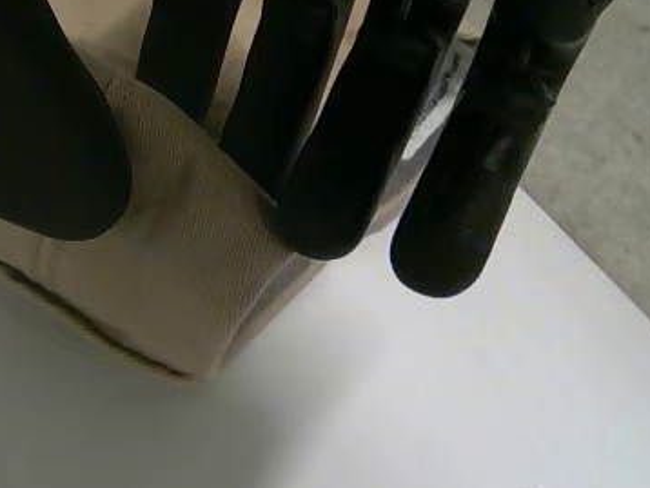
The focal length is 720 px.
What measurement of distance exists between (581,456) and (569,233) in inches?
12.57

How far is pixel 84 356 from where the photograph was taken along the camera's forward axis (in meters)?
0.16

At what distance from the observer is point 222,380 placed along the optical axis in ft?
0.63

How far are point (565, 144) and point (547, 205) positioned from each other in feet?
0.17

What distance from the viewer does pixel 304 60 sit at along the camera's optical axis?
0.461ft

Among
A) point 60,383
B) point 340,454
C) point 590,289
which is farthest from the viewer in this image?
point 590,289

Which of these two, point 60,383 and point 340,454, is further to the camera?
point 340,454

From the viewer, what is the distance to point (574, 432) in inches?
13.04

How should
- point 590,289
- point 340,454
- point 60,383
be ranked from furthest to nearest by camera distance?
1. point 590,289
2. point 340,454
3. point 60,383

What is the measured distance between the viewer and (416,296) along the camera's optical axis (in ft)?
1.03

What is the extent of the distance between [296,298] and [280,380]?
0.04m

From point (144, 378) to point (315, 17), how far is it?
0.305 ft

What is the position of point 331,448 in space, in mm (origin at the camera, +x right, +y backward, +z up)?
(2, -203, -58)

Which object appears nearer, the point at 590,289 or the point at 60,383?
the point at 60,383

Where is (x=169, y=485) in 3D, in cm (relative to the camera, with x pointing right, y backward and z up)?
(-3.5, -15.5, -5.4)

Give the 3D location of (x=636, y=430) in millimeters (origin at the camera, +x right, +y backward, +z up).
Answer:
(158, -387, -96)

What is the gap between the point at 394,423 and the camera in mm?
235

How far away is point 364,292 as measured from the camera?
0.924 ft

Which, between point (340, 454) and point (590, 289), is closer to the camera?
point (340, 454)

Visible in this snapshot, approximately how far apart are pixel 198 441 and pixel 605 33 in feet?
1.68

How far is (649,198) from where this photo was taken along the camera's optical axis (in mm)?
582

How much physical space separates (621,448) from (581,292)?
6.65 inches

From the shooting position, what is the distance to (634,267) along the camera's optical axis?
0.59 meters
